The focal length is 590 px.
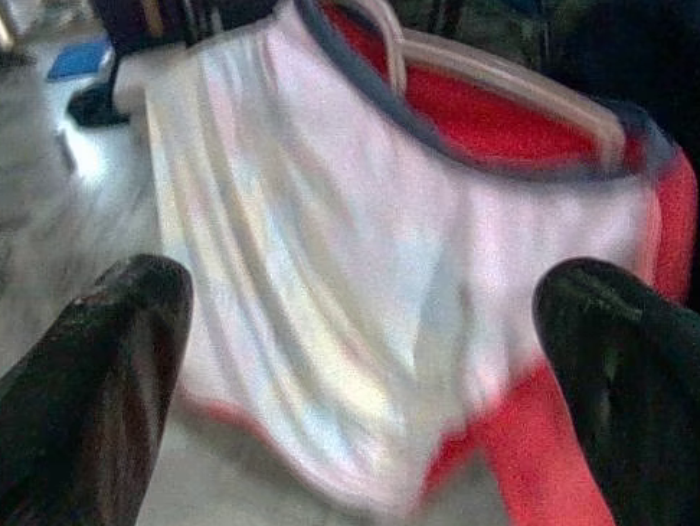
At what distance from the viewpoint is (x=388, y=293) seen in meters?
0.400

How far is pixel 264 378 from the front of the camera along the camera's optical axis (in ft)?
1.729

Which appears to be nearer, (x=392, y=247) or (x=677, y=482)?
(x=677, y=482)

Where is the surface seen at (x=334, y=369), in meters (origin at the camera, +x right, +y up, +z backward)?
(-0.012, -0.085, -0.470)

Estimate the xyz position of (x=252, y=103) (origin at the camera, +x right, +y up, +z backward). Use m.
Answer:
(-0.064, 0.105, -0.378)

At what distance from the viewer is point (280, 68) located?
1.139ft

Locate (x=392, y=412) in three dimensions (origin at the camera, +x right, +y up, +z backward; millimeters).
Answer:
(33, -117, -463)

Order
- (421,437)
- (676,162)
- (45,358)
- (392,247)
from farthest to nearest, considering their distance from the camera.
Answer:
(421,437), (392,247), (676,162), (45,358)

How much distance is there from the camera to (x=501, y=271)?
13.62 inches

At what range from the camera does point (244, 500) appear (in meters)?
0.839

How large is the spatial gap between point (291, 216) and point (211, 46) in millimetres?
128

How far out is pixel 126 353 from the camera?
0.072 m

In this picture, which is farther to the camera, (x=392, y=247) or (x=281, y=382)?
(x=281, y=382)

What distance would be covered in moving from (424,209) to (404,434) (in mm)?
205

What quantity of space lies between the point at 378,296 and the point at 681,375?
1.108 feet

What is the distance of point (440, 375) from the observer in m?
0.407

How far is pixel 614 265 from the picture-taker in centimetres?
9.5

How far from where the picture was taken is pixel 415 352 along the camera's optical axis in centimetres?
41.3

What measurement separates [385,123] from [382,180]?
0.036 metres

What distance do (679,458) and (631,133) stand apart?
0.934 ft

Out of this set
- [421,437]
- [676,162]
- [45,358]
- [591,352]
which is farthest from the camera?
[421,437]

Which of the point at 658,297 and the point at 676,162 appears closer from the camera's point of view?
the point at 658,297

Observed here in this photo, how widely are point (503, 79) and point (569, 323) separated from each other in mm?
255
